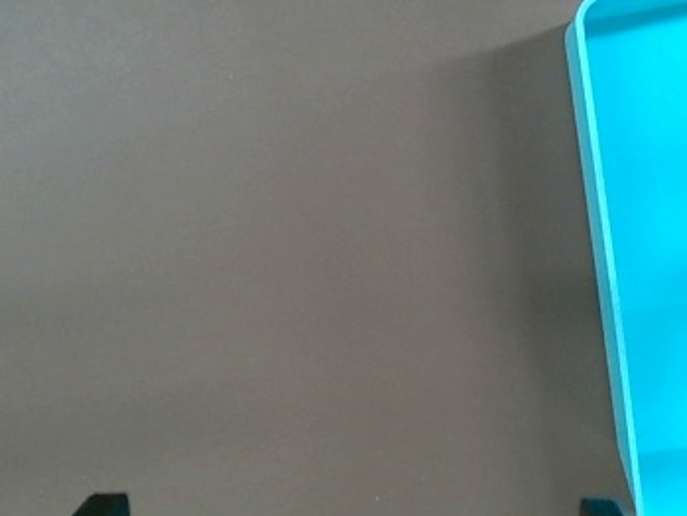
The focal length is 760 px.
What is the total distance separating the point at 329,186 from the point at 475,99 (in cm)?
10.9

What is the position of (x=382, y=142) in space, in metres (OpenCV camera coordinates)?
(0.026, -0.074, 0.490)

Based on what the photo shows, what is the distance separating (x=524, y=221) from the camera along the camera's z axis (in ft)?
1.609

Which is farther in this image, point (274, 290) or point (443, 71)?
point (274, 290)

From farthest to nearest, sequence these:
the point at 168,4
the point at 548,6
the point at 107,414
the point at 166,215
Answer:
the point at 107,414
the point at 166,215
the point at 168,4
the point at 548,6

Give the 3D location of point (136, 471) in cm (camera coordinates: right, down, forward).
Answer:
(-14.8, 15.5, 57.0)

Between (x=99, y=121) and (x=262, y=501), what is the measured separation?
28.9 cm

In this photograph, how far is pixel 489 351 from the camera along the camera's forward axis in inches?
20.26

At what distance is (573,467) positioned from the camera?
0.528m

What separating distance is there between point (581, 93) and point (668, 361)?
0.206 meters

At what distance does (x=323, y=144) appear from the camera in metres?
0.495

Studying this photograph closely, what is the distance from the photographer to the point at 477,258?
1.641 ft

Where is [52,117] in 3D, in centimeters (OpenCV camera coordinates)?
(-18.9, -9.3, 51.4)

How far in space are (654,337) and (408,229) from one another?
18.1 centimetres

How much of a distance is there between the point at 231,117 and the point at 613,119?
9.61 inches

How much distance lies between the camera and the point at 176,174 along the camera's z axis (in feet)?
1.681

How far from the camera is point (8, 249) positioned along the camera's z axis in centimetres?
54.0

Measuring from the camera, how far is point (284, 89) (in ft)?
1.607

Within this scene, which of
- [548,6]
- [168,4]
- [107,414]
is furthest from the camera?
[107,414]

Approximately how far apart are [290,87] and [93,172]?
144mm

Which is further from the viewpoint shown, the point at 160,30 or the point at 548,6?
the point at 160,30

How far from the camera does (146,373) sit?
0.550 metres

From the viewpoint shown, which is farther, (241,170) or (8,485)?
(8,485)
